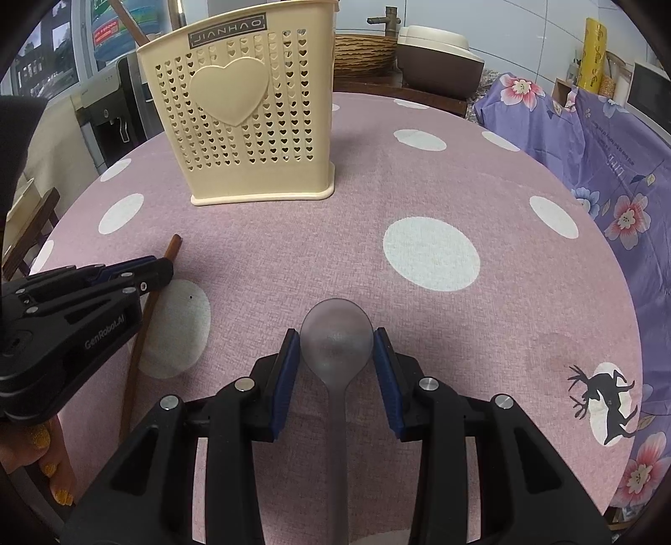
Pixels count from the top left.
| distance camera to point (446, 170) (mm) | 241 |
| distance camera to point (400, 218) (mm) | 190 |
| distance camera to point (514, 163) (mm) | 272 |
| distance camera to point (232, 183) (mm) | 193 |
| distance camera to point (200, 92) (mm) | 125 |
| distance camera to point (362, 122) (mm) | 325 |
